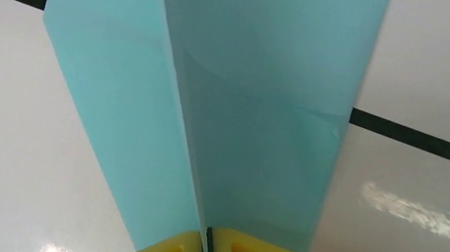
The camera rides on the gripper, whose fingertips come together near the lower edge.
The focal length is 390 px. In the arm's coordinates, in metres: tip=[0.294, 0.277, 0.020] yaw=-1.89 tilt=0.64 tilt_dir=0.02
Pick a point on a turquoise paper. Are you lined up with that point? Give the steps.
Turquoise paper: pixel (214, 14)
Spot straight below the gripper: (217, 242)
Gap right in the picture: about 0.002 m
Gap up in the picture: about 0.062 m
Picture right, in the arm's axes = (cos(yaw), sin(yaw)) = (cos(-1.89), sin(-1.89)) = (-0.314, -0.949)
Picture up, in the arm's axes = (-sin(yaw), cos(yaw)) = (0.949, -0.314)
Move = gap right * picture right + gap up * picture up = 0.002 * (-0.314, -0.949) + 0.062 * (0.949, -0.314) = (0.058, -0.021) m
Target = tip + move = (0.294, 0.277) + (0.058, -0.021) = (0.352, 0.256) m
Distance to move = sqrt(0.058^2 + (-0.021)^2) = 0.062 m
Lined up (within 0.02 m)? 0.062 >= 0.02, so no
